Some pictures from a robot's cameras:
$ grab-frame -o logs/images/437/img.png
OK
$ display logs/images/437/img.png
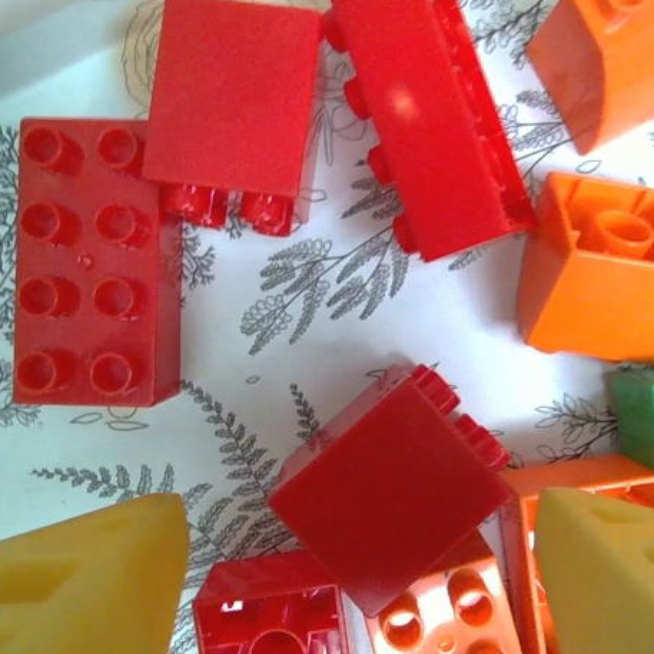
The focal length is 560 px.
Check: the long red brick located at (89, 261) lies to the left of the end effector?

Yes

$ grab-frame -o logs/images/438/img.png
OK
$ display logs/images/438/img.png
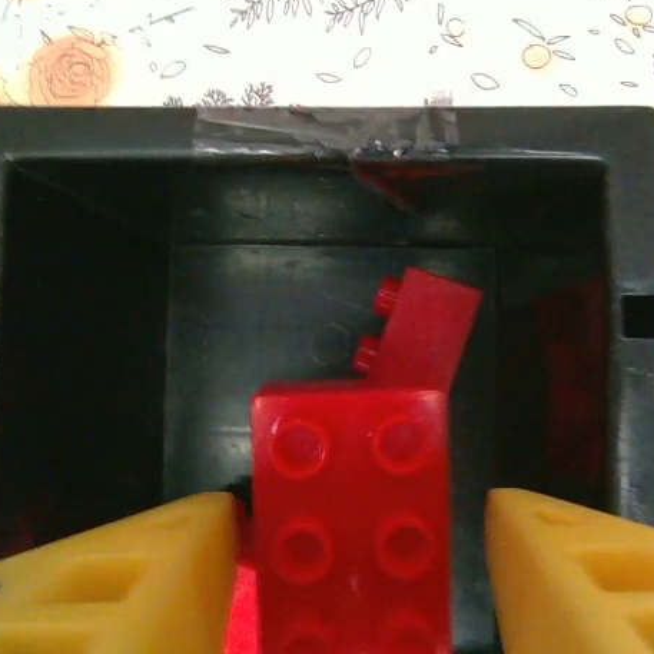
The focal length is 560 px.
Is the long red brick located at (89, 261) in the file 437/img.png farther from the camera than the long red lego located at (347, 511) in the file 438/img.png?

Yes

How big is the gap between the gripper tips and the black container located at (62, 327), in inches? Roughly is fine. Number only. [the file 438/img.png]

3

